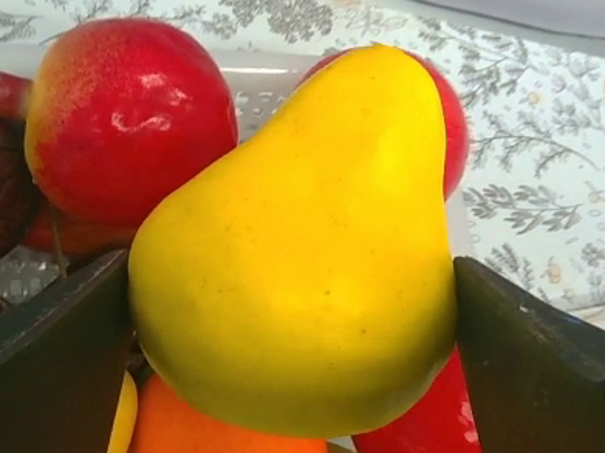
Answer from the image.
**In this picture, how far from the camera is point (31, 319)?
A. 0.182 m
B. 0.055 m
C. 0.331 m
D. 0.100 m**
D.

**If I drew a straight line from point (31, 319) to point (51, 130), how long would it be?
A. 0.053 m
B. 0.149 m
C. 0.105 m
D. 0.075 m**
C.

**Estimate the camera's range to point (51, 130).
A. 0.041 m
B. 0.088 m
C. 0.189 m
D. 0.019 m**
C.

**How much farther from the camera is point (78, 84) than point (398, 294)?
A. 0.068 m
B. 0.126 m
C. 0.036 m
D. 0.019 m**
A.

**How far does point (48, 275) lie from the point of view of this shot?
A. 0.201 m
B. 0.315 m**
B.

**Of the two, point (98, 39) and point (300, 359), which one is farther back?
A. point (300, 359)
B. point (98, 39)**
B.

